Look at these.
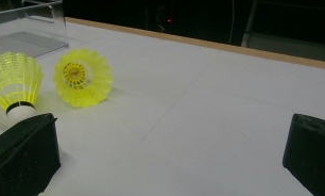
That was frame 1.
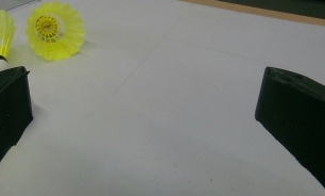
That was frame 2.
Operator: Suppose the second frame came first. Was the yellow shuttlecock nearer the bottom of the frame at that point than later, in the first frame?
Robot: no
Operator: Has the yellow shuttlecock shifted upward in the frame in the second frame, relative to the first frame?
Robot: yes
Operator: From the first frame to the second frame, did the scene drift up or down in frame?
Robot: up
